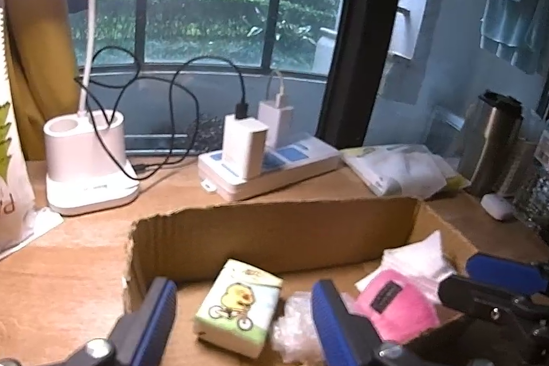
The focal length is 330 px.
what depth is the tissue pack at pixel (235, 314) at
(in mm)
199
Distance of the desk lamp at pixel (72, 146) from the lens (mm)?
300
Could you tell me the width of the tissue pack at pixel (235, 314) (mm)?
45
